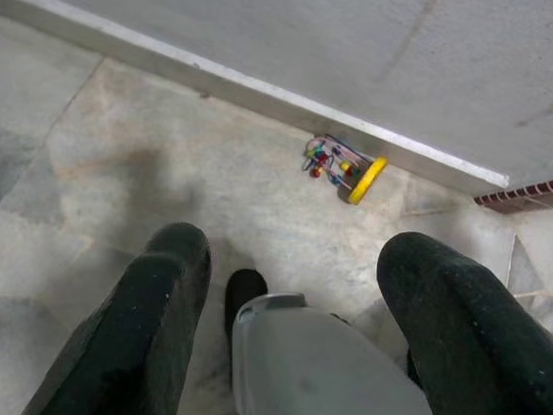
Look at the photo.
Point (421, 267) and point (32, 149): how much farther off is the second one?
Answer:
It's 53.7 centimeters farther away.
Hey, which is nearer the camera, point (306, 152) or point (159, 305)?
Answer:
Point (159, 305) is nearer.
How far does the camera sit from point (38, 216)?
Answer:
Around 61.0 centimeters.
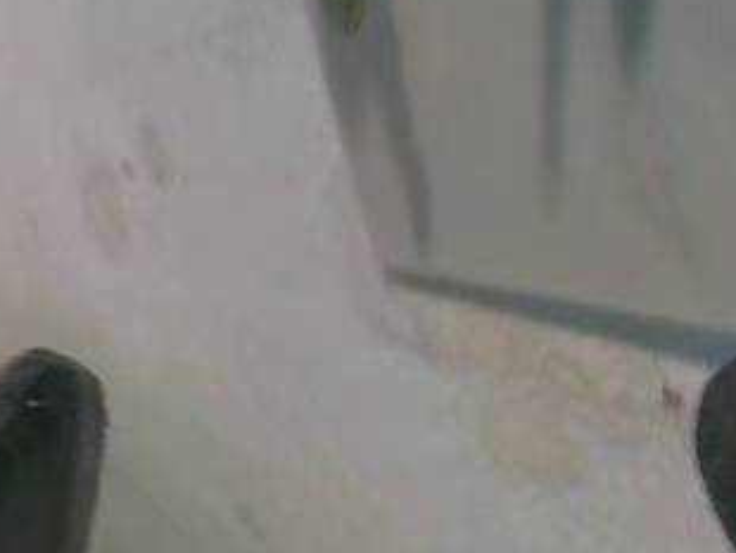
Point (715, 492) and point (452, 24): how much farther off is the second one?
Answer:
It's 7.7 centimeters farther away.
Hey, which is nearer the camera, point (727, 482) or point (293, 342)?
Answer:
Point (727, 482) is nearer.
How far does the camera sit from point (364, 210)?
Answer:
Around 24.4 centimeters.
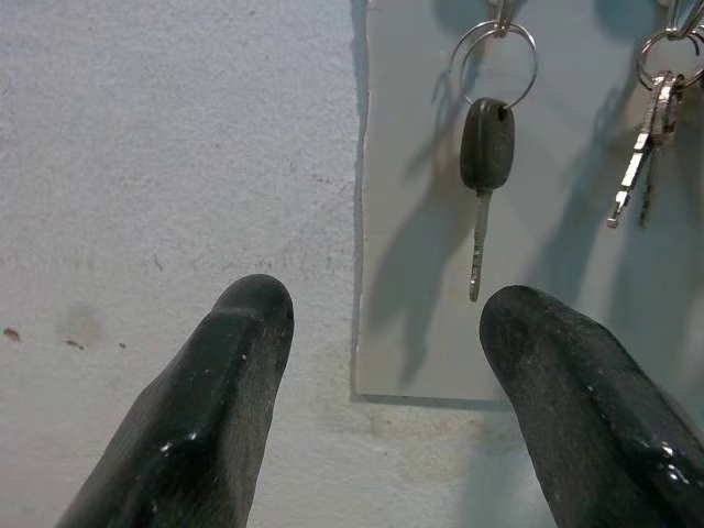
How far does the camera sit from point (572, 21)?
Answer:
Around 17.1 centimeters.
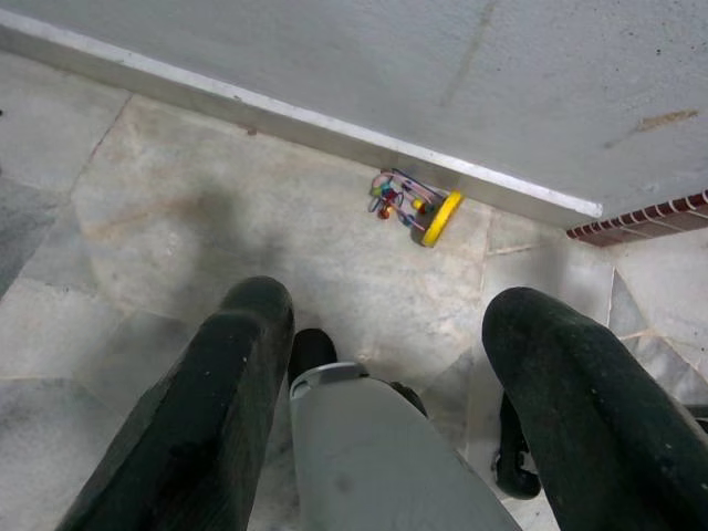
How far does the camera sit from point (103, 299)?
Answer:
Around 61.0 centimeters.
